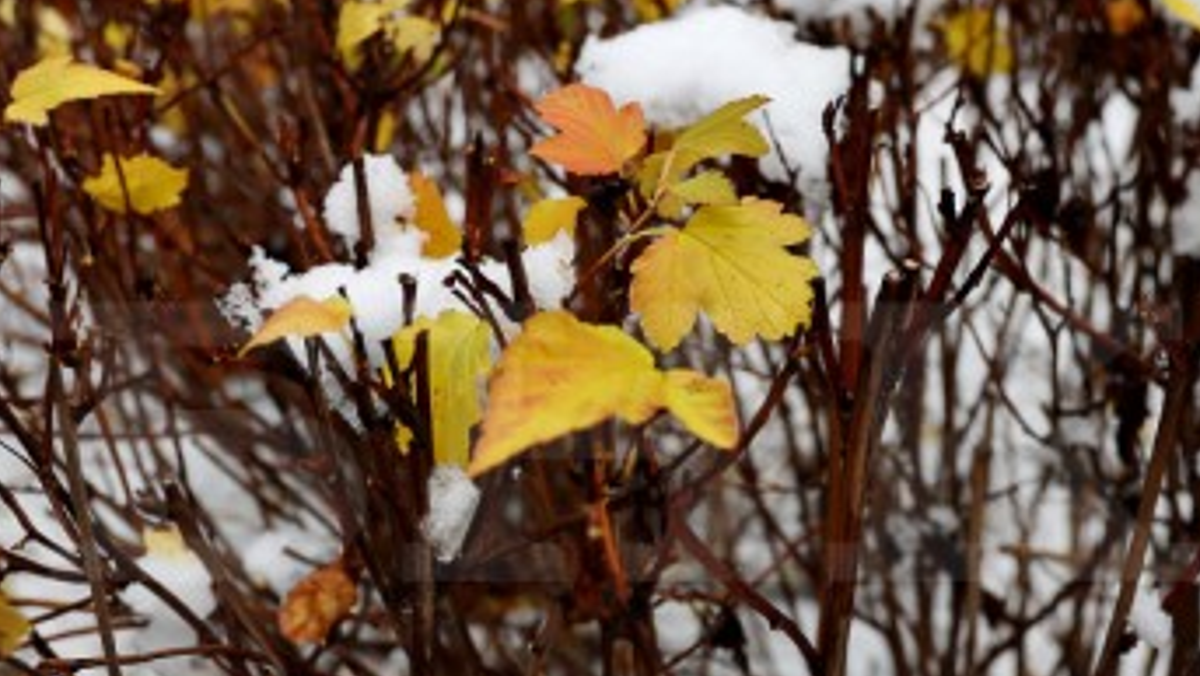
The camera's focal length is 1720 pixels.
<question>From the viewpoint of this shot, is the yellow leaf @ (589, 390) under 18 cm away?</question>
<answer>No.</answer>
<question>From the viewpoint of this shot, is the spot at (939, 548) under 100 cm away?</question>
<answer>Yes.</answer>
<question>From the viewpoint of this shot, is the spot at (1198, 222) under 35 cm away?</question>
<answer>No.</answer>
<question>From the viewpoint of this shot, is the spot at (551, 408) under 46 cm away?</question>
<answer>Yes.</answer>
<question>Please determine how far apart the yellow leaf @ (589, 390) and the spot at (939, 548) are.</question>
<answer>They're about 0.371 m apart.</answer>
